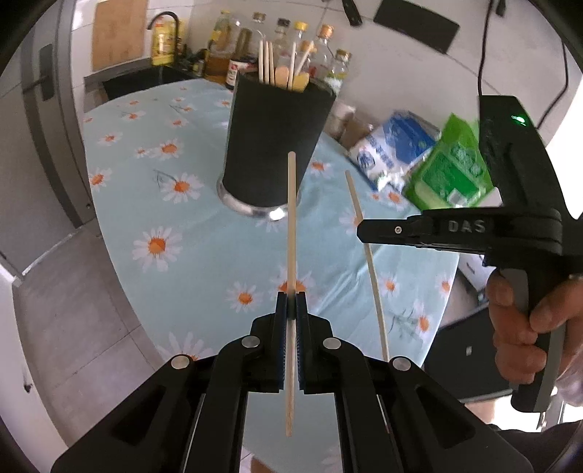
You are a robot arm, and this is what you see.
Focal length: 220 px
depth reading for the point at (100, 210): 218 mm.
depth of the point at (319, 282): 254 mm.
the point at (452, 131) z-depth: 302 mm.
the point at (403, 251) distance from lens: 325 mm.
the point at (272, 370)-the point at (433, 299) closer to camera: The point at (272, 370).
estimated 3D distance, the point at (272, 370) to the point at (403, 251): 315 mm.
the point at (452, 131)–the point at (433, 299) distance: 305 mm.
